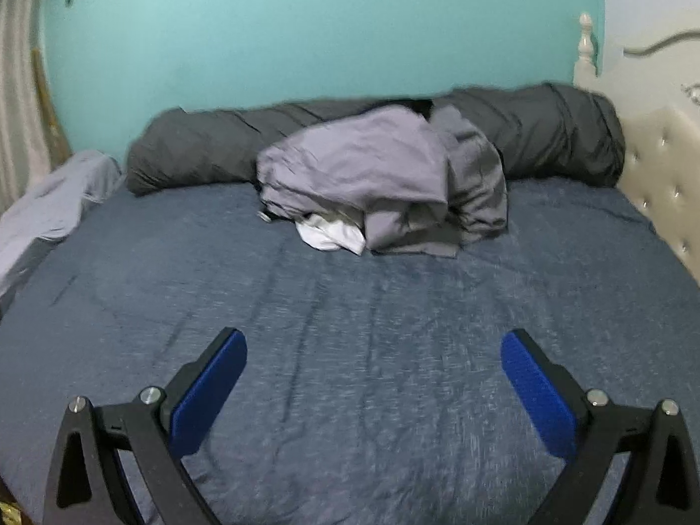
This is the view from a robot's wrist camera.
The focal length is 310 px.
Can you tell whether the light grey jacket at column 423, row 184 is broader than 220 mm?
Yes

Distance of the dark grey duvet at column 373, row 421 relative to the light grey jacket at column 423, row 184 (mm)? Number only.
411

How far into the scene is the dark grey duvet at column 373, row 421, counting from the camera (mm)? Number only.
346

